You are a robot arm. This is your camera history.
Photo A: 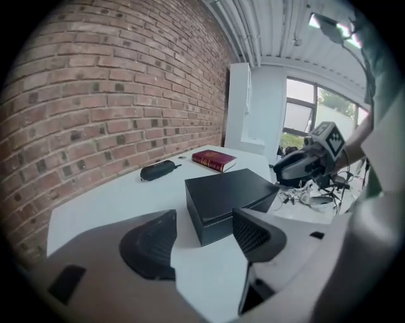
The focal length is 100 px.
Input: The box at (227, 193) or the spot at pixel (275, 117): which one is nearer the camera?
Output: The box at (227, 193)
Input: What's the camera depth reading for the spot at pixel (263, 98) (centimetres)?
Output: 176cm
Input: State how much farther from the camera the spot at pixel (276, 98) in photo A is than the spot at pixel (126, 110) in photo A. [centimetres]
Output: 131cm
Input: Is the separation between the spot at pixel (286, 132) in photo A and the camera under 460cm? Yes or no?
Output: Yes
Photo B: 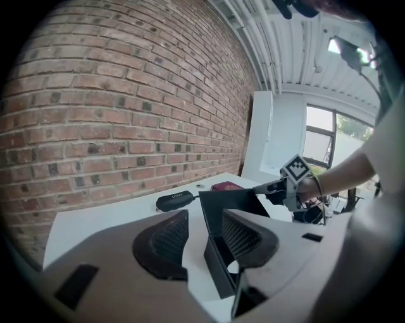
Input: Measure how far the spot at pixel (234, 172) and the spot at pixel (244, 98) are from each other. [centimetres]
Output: 101cm
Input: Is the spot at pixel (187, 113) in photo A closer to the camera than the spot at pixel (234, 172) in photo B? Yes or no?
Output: Yes
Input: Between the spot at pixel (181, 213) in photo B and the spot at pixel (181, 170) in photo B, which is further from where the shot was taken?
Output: The spot at pixel (181, 170) in photo B
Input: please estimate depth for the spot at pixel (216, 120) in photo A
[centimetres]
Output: 117cm
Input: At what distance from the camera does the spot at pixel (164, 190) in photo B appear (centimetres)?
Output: 48cm
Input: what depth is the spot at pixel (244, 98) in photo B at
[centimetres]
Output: 103cm
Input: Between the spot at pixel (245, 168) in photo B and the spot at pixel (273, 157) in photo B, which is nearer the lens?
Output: The spot at pixel (245, 168) in photo B
